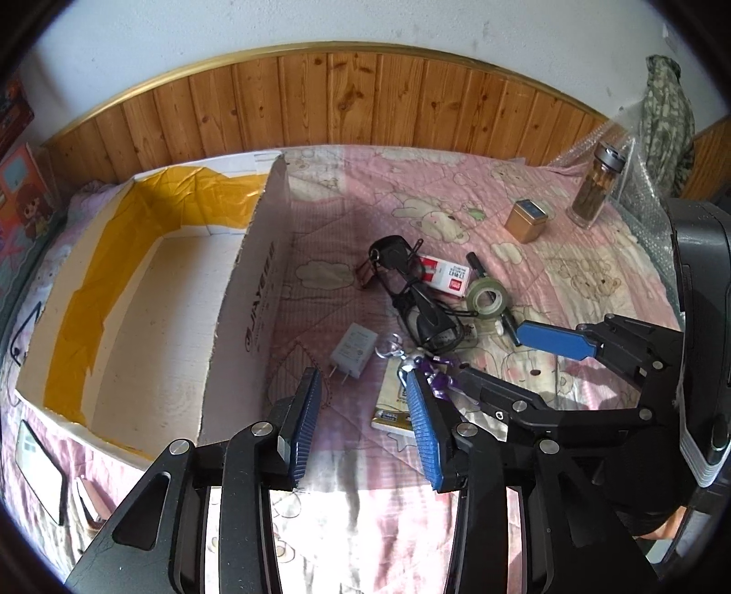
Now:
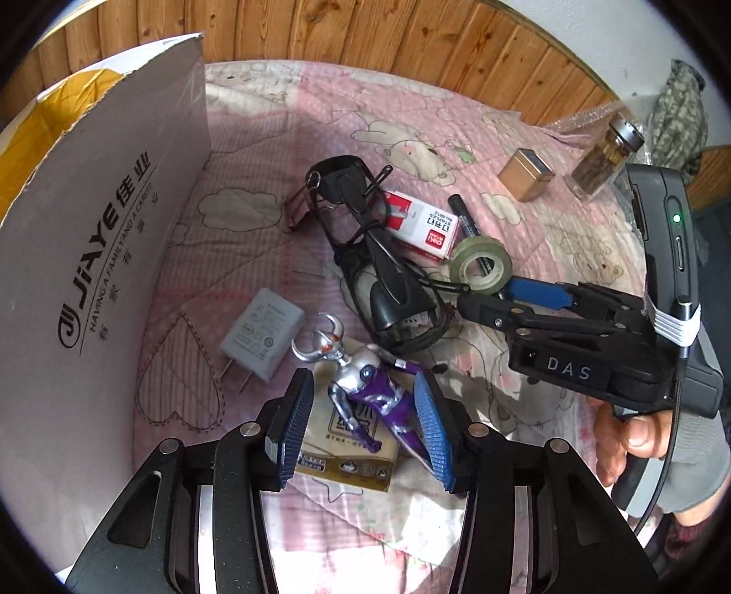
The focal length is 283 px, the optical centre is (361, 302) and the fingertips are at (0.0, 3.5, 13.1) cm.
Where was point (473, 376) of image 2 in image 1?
[488, 370]
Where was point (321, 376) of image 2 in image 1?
[391, 365]
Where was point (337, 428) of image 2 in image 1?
[402, 395]
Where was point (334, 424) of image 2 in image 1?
[401, 393]
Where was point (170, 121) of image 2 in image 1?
[279, 219]
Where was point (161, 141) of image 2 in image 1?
[277, 233]
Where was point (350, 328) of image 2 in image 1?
[406, 342]
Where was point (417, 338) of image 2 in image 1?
[447, 346]
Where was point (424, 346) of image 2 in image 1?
[451, 349]
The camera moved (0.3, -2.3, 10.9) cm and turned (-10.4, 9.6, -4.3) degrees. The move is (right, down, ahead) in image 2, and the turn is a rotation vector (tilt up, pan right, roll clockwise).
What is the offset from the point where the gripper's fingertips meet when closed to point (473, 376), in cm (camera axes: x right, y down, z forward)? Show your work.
In image 1: (488, 370)
Lens distortion: too large to triangulate
Estimated depth ~ 17.5 cm
Right of the camera ~ 7.5 cm
Down from the camera ~ 4.9 cm
From the fingertips = (right, down, depth) - fingertips = (7.5, 4.9, 17.5) - (0.0, 3.5, 13.1) = (7.5, 1.4, 4.4) cm
Between the fingers? no
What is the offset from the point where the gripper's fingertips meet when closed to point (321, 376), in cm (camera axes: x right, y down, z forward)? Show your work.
In image 1: (391, 365)
Lens distortion: small
Corrected for the turn = (391, 365) rotated by (10.4, -9.6, 4.3) degrees = (340, 313)
Shift in y = 313 - 376 = -63 px
Pixels from centre = 313 - 302 = 11 px
Depth = (focal length * move down - pixels from centre * move ahead) / shift = (283 * (-2.3) - 11 * 10.9) / (-63) = (-650.9 - 119.9) / (-63) = -770.8 / (-63) = 12.2 cm
Right of the camera = (x - centre x) * depth / focal length = (321 - 361) * 12.2 / 283 = -1.7 cm
Down from the camera = (y - centre y) * depth / focal length = (376 - 302) * 12.2 / 283 = 3.2 cm
From the fingertips = (right, down, depth) - fingertips = (-1.7, 3.2, 12.2) - (0.0, 3.5, 13.1) = (-1.7, -0.3, -0.9) cm
Between the fingers? yes
